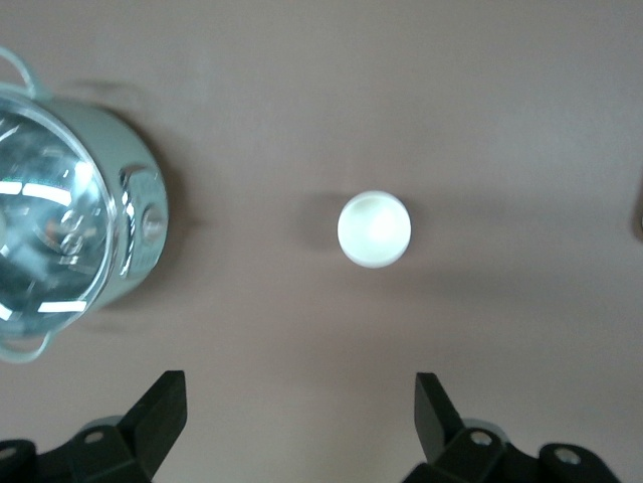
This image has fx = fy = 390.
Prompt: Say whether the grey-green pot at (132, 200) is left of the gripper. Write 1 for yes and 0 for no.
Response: 1

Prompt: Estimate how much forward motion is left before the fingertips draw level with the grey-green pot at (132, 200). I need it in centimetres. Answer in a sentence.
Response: The approach-axis offset between the TCP and the grey-green pot at (132, 200) is 23.2 centimetres.

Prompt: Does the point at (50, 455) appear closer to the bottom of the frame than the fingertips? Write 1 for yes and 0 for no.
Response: 1.

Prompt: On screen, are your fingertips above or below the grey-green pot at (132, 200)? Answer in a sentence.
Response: The fingertips appear below the grey-green pot at (132, 200) in the picture.

